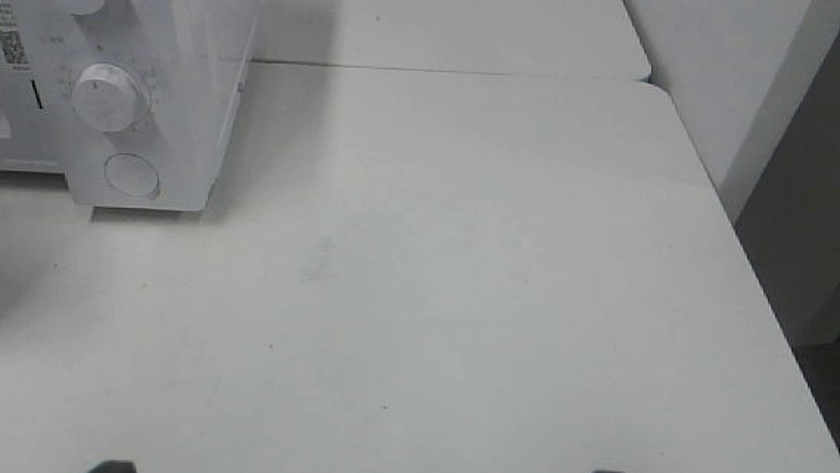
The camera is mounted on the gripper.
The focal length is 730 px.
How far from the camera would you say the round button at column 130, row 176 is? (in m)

0.500

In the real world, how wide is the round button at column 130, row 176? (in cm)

3.5

